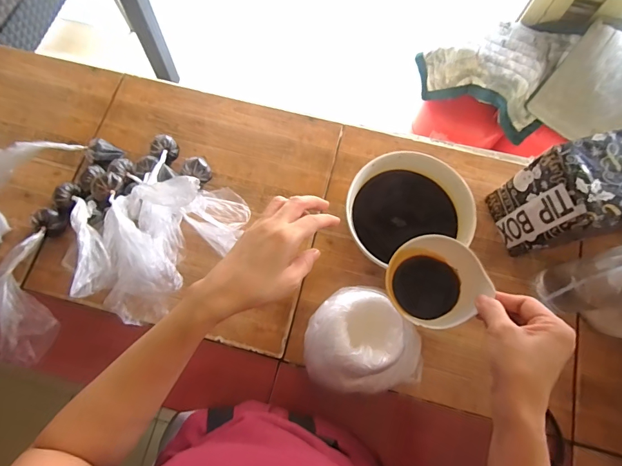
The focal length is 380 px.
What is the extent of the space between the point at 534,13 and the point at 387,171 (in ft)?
2.826

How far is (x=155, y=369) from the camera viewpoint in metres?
0.329

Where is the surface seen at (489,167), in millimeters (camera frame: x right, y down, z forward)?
(290, -107, 640)

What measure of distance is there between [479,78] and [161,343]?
1.052m

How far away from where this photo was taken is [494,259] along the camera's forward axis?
0.596 meters

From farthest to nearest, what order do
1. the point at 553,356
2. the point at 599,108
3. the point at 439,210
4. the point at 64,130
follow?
the point at 599,108
the point at 64,130
the point at 439,210
the point at 553,356

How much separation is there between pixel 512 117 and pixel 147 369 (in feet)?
3.775

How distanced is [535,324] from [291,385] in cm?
31.6

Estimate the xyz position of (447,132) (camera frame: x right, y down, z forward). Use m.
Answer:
(0.424, -0.313, 1.218)

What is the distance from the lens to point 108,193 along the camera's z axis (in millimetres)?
542

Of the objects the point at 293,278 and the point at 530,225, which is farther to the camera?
the point at 530,225

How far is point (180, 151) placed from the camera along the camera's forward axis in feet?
2.030

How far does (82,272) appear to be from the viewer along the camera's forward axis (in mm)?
445

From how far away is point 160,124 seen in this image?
645 millimetres

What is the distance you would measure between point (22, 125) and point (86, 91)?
0.398 feet

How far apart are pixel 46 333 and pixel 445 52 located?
1132mm

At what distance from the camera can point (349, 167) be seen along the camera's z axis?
0.634 metres

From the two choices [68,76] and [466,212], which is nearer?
[466,212]

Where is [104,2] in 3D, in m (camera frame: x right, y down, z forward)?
(-0.856, -0.954, 1.553)

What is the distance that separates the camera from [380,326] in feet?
1.528

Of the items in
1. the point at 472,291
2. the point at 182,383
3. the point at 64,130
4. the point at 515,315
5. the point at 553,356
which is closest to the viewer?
the point at 553,356

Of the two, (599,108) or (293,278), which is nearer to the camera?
(293,278)

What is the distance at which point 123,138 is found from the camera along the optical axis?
0.633m
